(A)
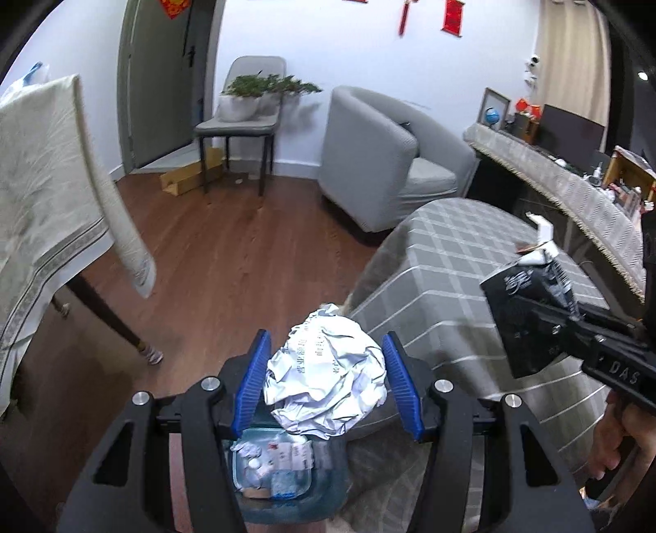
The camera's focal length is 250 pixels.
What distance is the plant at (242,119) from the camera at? I'd say 107 centimetres.
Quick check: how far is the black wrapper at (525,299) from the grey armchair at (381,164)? Close to 88 centimetres.
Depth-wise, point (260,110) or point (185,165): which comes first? Point (260,110) is closer to the camera.
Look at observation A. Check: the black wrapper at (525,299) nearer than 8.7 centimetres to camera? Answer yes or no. No
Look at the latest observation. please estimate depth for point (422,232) 28 centimetres.
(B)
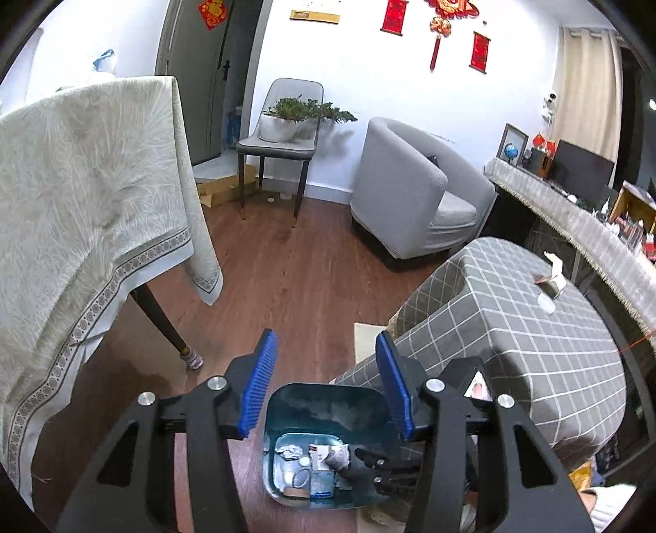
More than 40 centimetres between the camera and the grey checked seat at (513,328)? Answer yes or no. No
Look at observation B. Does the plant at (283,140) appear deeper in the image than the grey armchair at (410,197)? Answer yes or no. Yes
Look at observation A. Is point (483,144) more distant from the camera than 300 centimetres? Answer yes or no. No
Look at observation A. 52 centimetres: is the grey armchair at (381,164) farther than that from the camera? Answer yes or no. Yes
